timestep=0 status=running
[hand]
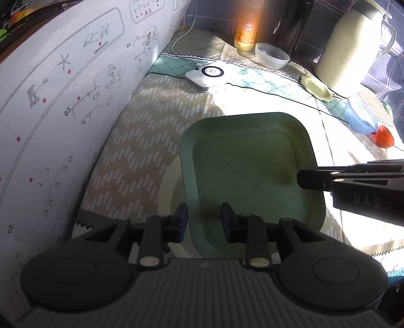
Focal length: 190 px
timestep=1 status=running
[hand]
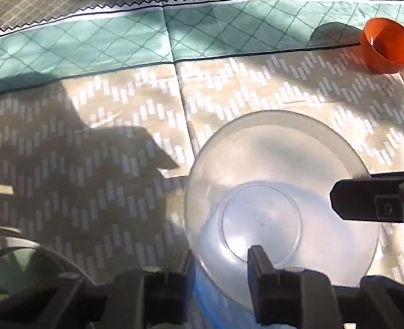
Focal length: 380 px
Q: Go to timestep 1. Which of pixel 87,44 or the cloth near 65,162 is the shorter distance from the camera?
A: the cloth near 65,162
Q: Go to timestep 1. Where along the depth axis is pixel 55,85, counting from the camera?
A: about 12.4 inches
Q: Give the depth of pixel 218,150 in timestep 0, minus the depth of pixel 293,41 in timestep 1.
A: -7.2 inches
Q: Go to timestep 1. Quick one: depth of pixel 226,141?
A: about 6.2 inches
